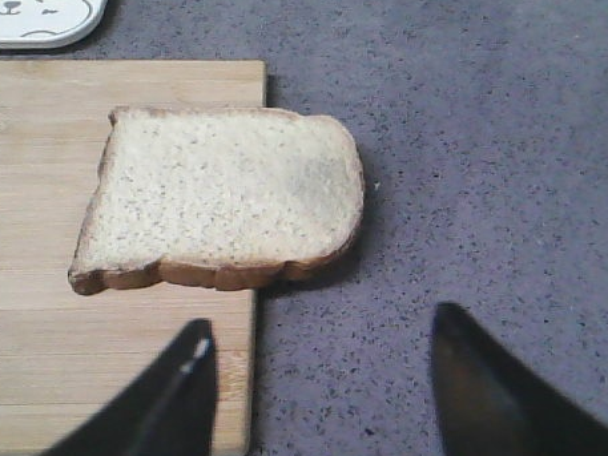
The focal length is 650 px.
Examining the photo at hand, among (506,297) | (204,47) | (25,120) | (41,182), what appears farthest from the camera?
(204,47)

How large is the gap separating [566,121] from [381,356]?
19.8 centimetres

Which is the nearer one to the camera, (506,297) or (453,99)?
(506,297)

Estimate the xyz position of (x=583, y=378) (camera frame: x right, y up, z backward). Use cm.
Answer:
(13.0, -6.9, -30.9)

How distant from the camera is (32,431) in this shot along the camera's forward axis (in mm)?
284

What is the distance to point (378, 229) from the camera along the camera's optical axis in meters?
0.357

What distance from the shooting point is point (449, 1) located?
470mm

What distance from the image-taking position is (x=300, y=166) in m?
0.341

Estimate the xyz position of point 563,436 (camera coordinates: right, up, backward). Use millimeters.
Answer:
(29, -23, -74)

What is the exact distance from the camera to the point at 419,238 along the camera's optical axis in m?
0.354

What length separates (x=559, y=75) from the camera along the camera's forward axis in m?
0.424

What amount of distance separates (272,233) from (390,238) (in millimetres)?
72

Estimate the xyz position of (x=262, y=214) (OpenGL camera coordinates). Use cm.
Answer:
(-2.0, 0.7, -32.4)

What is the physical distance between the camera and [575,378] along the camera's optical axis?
30.9cm

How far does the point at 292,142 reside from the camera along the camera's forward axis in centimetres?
35.0

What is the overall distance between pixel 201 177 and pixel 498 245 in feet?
0.529

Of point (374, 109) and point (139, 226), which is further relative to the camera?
point (374, 109)

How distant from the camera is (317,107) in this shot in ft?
1.349

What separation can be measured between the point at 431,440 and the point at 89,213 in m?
0.192

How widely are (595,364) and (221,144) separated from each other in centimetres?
21.5

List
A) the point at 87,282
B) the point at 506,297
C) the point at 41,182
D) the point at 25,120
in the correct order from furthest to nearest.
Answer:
the point at 25,120, the point at 41,182, the point at 506,297, the point at 87,282

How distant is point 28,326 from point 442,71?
0.290m

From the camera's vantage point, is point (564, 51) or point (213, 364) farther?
point (564, 51)
